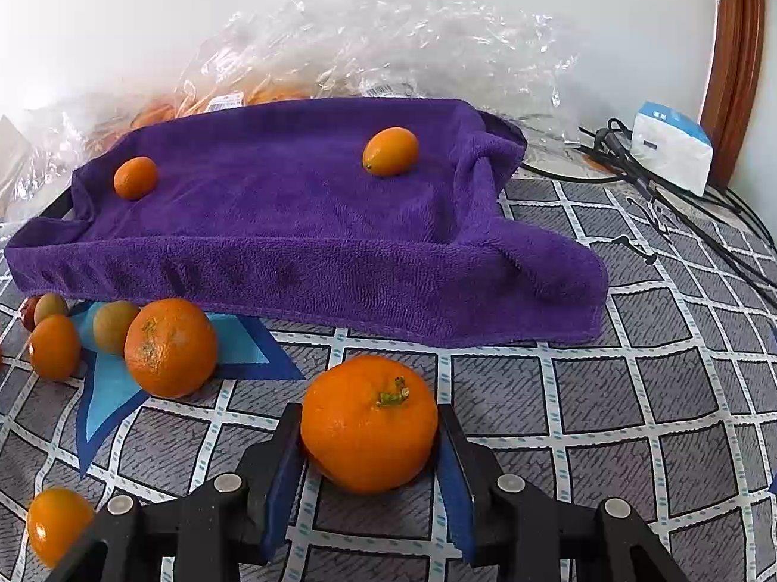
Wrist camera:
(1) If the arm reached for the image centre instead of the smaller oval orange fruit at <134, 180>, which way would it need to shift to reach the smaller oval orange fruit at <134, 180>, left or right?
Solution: Left.
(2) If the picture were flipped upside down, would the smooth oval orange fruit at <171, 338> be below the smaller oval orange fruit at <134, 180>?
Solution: No.
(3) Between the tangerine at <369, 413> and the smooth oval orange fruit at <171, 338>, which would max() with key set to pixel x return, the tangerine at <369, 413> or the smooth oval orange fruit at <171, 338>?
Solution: The tangerine.
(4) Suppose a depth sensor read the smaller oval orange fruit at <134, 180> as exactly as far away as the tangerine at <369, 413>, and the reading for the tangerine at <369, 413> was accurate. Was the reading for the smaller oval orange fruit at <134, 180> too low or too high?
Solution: Too low.
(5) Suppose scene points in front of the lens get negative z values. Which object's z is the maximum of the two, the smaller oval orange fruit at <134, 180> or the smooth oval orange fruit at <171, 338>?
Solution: The smooth oval orange fruit.
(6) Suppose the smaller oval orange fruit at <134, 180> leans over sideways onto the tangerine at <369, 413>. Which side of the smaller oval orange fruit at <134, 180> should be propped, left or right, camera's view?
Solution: Right.
